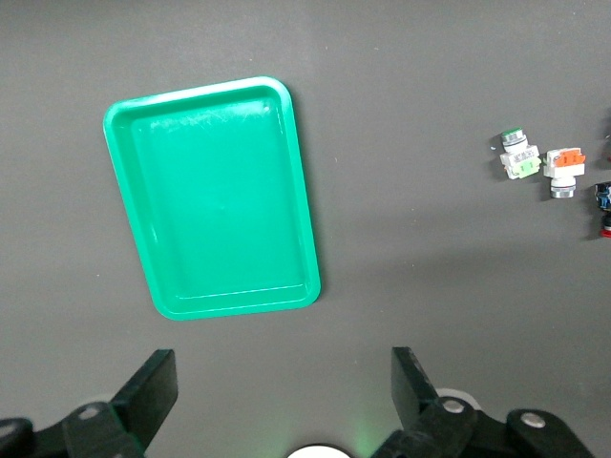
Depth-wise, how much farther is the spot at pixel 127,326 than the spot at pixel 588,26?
17.0 centimeters

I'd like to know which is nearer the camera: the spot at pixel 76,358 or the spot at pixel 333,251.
The spot at pixel 333,251

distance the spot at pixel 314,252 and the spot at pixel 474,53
33.9 centimeters

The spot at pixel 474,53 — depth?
47.5 centimeters

